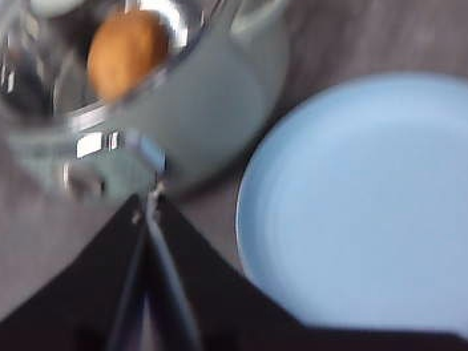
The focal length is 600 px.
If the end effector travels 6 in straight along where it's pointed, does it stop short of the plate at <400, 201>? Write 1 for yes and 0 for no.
1
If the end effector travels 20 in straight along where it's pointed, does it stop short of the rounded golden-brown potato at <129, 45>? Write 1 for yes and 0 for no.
0
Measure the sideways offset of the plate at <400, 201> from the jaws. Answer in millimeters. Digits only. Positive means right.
+167
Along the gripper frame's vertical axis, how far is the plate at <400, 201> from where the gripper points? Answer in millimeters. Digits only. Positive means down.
+136
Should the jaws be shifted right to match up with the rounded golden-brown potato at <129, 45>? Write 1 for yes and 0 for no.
0
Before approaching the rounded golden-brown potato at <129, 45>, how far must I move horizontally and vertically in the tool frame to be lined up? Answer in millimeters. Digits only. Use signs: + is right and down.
[-13, +62]
